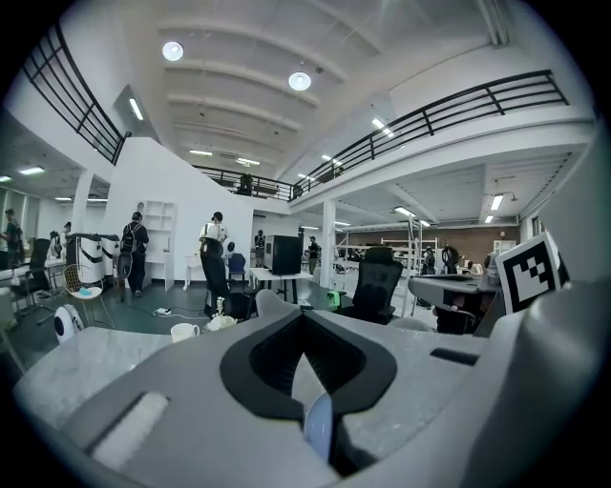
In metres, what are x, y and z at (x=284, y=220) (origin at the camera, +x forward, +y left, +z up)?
(6.360, 0.791, 0.889)

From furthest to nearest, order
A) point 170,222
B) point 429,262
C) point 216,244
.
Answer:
point 429,262
point 170,222
point 216,244

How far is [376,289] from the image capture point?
1340 millimetres

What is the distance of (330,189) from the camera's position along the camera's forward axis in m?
3.582

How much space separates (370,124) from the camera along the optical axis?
415.1 cm

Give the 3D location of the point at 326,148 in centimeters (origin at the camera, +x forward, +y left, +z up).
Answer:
(573.3, -108.1, 412.1)

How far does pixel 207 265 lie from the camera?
118.7cm

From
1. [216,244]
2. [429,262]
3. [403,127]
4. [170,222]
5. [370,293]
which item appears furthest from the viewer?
[429,262]

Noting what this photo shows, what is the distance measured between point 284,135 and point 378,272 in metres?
6.655

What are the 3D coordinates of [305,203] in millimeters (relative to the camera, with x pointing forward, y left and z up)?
(4759, -78, 1250)

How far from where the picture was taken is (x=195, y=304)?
201.8 cm

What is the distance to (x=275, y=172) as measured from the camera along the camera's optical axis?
25.361 feet

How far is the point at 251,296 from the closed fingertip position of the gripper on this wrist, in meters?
1.438

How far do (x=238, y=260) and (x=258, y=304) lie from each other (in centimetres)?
279.1

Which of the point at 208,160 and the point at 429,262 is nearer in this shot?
the point at 429,262

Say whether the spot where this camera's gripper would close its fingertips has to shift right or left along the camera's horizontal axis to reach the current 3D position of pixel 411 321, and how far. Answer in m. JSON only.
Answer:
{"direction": "right", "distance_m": 0.514}

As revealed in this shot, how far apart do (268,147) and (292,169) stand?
1.705 meters

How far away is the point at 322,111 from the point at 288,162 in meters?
2.786

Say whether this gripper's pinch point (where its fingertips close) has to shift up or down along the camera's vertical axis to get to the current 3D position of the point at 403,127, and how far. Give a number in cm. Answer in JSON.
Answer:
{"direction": "up", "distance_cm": 225.9}

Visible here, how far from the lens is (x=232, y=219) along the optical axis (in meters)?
3.394

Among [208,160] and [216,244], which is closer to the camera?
[216,244]

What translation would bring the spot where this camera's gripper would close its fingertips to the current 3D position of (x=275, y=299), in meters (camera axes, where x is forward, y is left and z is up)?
(0.934, 0.216, -0.401)

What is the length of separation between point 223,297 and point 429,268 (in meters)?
5.584

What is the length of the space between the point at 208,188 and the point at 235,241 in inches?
58.51

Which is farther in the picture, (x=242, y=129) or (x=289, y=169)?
(x=289, y=169)

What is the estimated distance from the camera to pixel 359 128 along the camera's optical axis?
4.391 meters

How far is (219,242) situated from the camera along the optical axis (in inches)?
45.90
